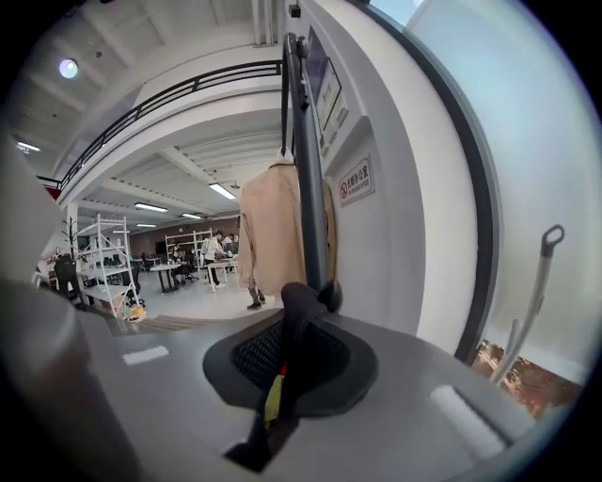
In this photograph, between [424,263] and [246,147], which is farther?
[246,147]

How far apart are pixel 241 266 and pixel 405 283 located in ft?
2.499

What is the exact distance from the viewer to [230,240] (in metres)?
4.520

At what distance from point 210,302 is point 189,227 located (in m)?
3.290

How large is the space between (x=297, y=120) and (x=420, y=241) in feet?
0.912

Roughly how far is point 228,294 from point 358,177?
404.3 cm

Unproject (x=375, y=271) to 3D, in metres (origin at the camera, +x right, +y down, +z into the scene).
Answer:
(0.245, 0.096, 0.416)

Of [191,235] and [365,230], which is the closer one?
[365,230]

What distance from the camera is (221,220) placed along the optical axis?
4.673m

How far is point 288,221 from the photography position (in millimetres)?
768

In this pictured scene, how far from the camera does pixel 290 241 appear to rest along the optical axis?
0.776m

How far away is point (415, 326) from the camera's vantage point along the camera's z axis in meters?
0.223

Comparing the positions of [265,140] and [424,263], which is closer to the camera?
[424,263]

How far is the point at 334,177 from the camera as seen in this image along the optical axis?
0.672m

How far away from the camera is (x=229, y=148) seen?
7.098 ft

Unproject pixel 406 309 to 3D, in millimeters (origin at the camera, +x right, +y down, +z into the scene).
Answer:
(239, 150, 253)

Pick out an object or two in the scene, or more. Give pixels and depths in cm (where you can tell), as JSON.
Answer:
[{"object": "yellow tag", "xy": [271, 402]}, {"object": "pole", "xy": [308, 161], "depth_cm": 13.5}]

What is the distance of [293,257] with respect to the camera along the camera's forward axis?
78.5cm
